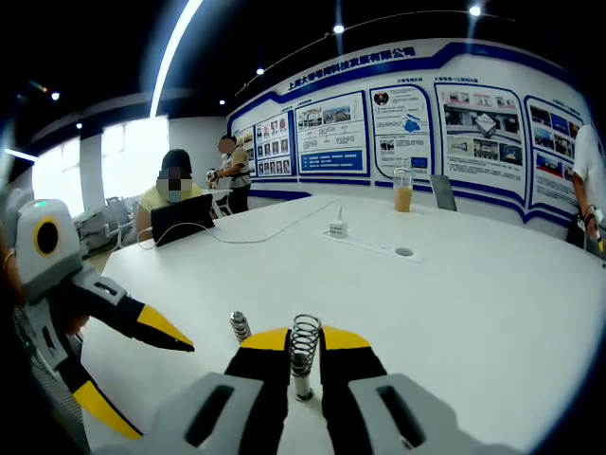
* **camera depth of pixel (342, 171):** 2.44 m
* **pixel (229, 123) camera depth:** 4.11 m
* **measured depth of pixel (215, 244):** 0.50 m
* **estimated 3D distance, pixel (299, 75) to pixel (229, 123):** 2.55 m
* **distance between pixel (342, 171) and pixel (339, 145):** 0.34 m
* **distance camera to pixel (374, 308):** 0.24 m
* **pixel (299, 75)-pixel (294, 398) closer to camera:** pixel (294, 398)
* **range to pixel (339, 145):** 2.33 m
